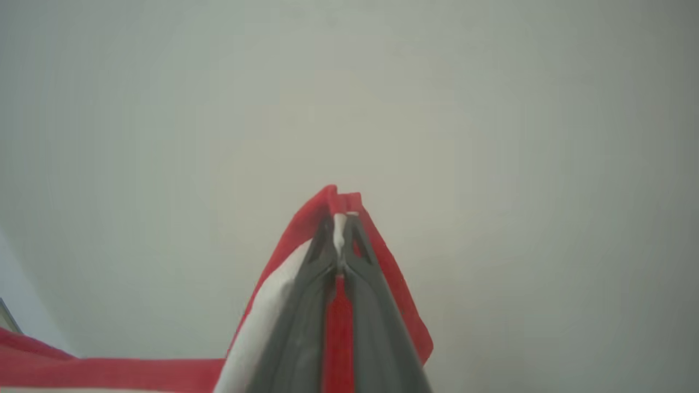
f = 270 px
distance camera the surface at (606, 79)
The depth at the surface at (606, 79) is 23.8cm.
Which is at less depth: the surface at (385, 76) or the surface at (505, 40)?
Weighing the surface at (385, 76) against the surface at (505, 40) for camera distance, the nearer is the surface at (505, 40).
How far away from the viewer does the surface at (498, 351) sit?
The picture puts the surface at (498, 351) at a depth of 34.4cm.
